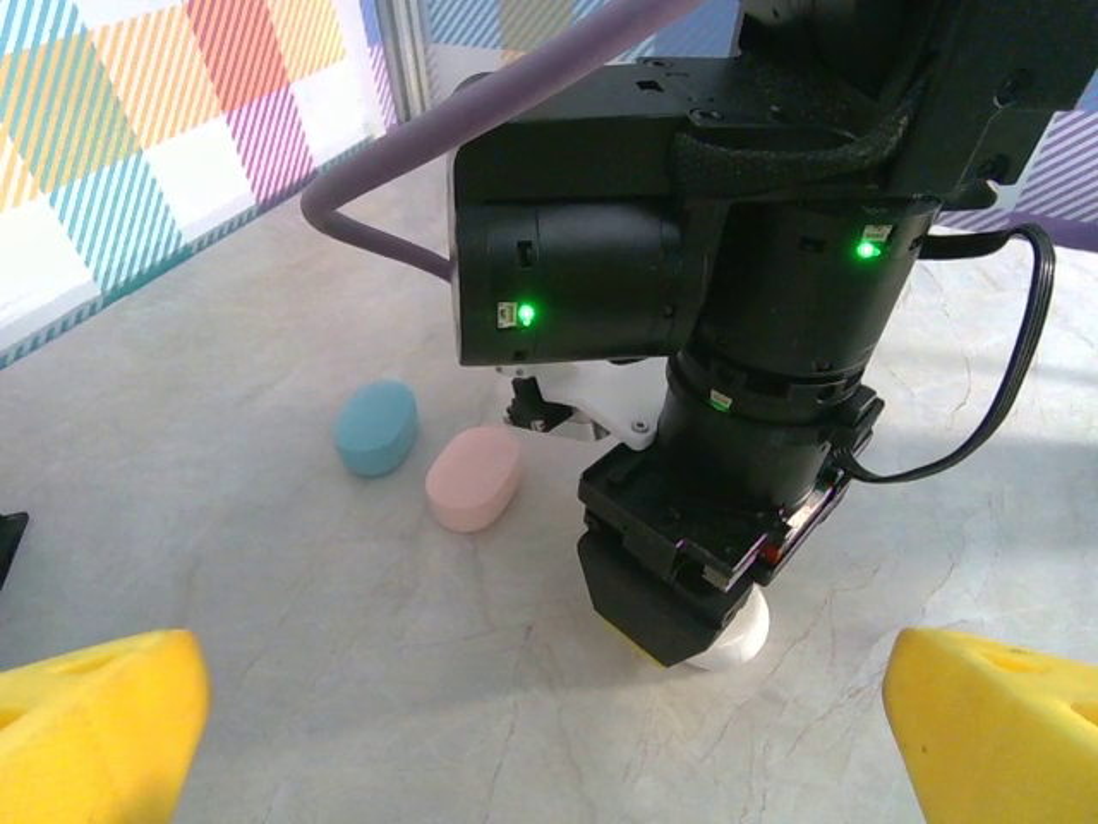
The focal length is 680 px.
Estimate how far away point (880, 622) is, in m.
0.301
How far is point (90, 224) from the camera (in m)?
0.525
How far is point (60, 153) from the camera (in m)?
0.494
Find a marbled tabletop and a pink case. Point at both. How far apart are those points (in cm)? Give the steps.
Marbled tabletop: at (205, 567), depth ≈ 33.8 cm
Pink case: at (474, 479), depth ≈ 34.3 cm
Difference across the image ≈ 14.3 cm
Depth difference = 34.3 - 33.8 = 0.5 cm
Straight-line distance = √(difference across the image² + depth difference²) = √(14.3² + 0.5²) = 14.3 cm
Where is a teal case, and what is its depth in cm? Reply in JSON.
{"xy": [376, 426], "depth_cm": 37.3}
